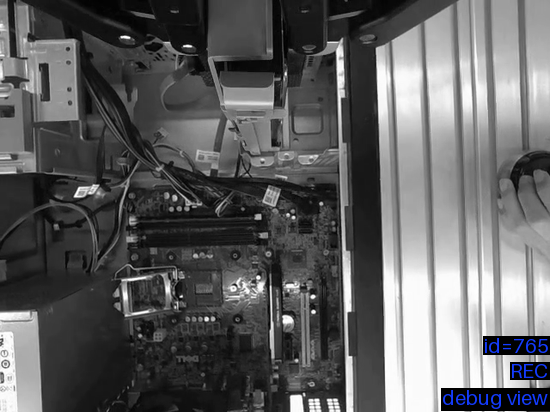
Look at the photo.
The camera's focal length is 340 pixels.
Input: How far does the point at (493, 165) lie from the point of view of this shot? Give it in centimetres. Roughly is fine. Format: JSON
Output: {"answer_cm": 41}
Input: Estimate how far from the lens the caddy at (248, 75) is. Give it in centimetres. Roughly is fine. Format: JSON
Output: {"answer_cm": 11}
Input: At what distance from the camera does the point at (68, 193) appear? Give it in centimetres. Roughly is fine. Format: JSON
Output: {"answer_cm": 40}
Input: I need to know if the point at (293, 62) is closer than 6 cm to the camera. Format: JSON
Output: {"answer": false}
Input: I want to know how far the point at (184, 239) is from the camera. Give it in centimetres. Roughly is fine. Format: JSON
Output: {"answer_cm": 39}
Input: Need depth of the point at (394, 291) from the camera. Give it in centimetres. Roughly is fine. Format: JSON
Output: {"answer_cm": 41}
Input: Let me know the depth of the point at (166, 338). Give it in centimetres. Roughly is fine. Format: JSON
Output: {"answer_cm": 40}
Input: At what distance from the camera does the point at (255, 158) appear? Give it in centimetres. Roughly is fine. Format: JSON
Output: {"answer_cm": 25}
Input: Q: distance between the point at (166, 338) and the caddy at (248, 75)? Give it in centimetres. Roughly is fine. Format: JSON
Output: {"answer_cm": 37}
